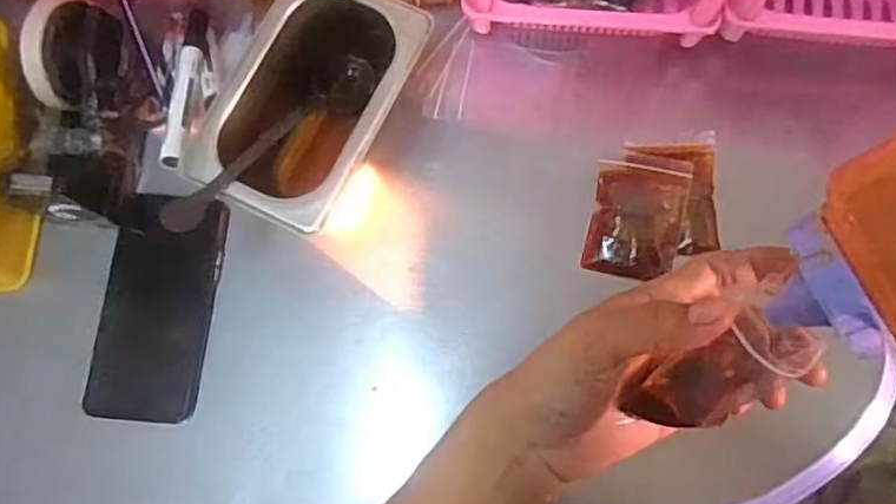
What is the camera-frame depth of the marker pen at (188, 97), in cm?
54.3
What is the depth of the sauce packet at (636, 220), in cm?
56.7
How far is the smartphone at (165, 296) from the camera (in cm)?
55.1
